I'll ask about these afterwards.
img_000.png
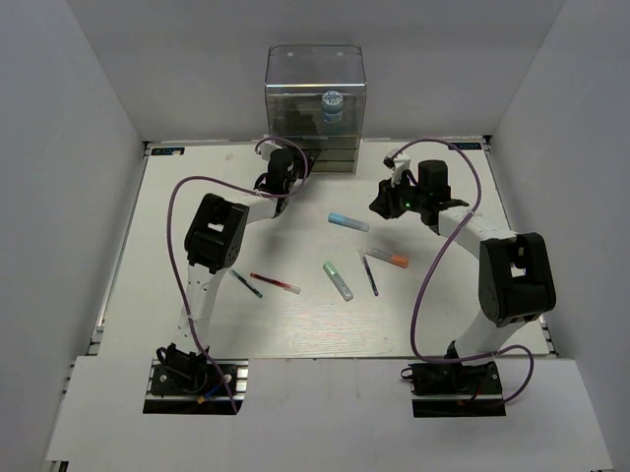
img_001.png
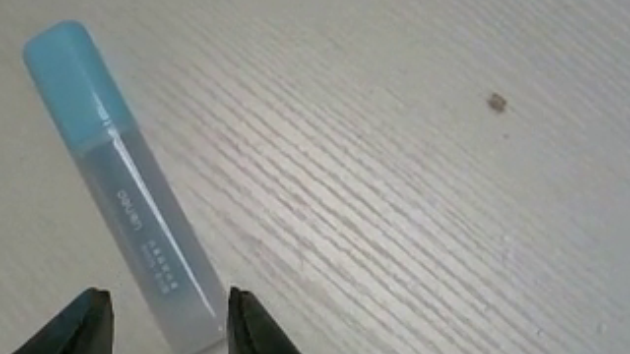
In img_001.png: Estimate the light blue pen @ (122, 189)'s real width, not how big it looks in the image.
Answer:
24 millimeters
